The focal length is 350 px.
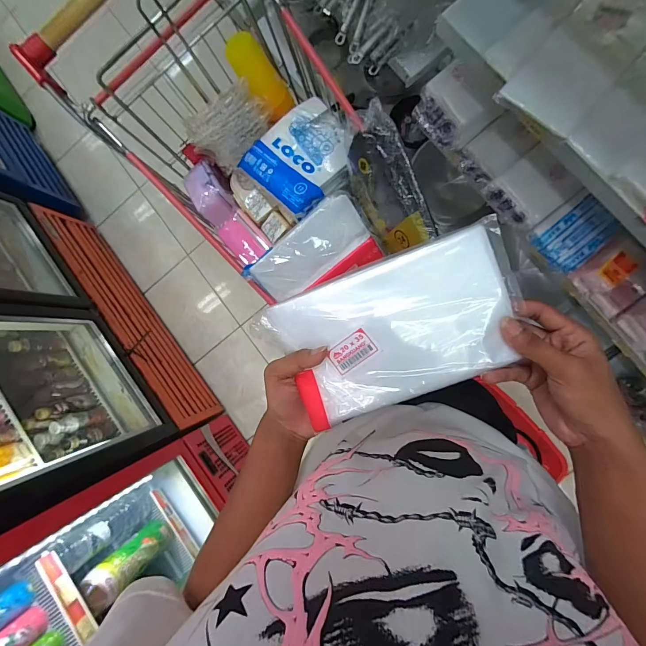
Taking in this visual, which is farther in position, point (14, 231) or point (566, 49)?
point (14, 231)

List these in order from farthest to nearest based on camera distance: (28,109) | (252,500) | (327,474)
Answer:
(28,109), (252,500), (327,474)

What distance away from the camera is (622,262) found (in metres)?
0.74

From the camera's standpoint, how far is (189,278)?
4.832 feet

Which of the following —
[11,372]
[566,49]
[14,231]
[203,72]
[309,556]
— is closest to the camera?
[309,556]

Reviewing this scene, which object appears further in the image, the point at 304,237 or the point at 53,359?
the point at 53,359

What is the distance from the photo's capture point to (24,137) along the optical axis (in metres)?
1.50

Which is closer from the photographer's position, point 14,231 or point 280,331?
point 280,331

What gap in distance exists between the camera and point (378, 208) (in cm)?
55.0

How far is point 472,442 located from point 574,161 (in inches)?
19.31

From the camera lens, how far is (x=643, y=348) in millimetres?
748

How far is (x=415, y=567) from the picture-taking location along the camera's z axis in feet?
0.73

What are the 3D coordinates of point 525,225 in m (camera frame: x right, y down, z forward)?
(0.463, -0.222, 0.790)

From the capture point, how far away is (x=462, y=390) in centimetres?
44.8

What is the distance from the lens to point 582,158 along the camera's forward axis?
0.54 m

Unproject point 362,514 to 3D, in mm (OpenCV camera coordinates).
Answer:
(32, 154, 278)

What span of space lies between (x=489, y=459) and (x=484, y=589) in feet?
0.50

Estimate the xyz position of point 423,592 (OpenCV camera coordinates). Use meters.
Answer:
(0.061, 0.163, 0.209)

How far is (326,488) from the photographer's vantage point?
0.30 m

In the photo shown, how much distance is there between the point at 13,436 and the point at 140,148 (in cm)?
71.8

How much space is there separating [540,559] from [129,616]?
1.041ft

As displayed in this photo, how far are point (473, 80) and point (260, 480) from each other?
0.88 metres

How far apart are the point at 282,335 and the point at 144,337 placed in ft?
3.54
